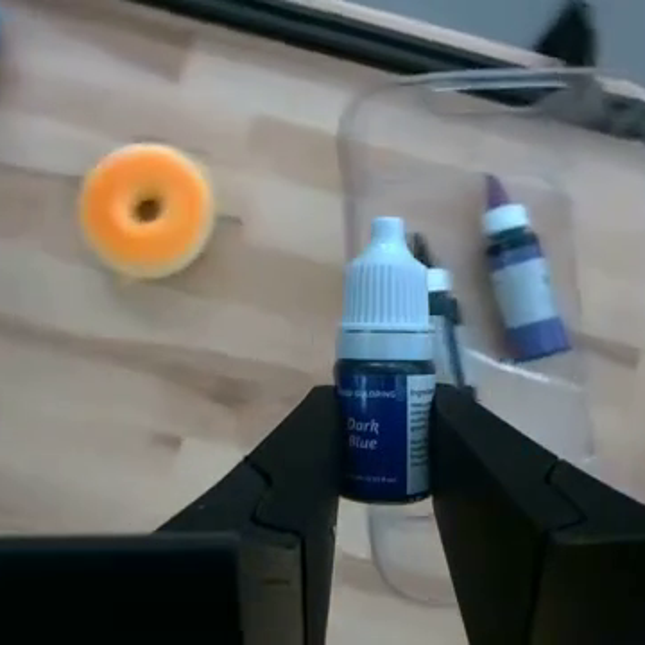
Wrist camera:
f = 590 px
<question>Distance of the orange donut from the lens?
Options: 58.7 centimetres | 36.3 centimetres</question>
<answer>36.3 centimetres</answer>
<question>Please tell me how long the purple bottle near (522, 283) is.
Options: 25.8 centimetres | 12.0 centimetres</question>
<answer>12.0 centimetres</answer>
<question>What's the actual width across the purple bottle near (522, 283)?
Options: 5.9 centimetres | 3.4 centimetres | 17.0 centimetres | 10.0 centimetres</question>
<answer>3.4 centimetres</answer>
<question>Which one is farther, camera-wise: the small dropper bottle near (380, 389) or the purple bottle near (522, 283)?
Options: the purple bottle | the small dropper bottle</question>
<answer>the purple bottle</answer>
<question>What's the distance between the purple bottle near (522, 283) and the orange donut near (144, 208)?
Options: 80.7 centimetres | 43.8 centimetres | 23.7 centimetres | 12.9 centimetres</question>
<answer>23.7 centimetres</answer>
